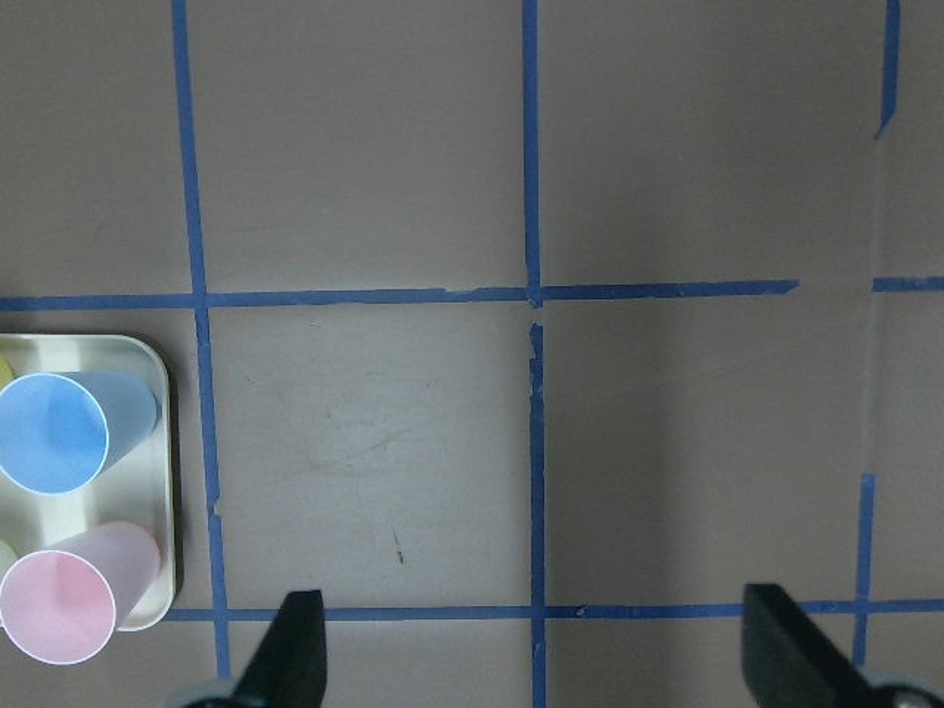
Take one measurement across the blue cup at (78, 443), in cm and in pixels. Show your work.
Actual span ≈ 7.5 cm
Edge pixels: (78, 372), (78, 487)
Span in pixels = 487 − 372 = 115 px
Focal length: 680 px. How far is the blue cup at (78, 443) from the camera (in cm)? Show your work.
Depth = focal length × actual span ÷ span in pixels = 680 × 7.5 ÷ 115 = 44.3 cm
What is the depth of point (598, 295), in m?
0.485
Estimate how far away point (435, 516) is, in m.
0.507
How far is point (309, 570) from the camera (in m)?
0.514
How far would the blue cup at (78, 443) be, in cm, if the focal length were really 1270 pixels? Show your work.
Depth = focal length × actual span ÷ span in pixels = 1270 × 7.5 ÷ 115 = 82.8 cm
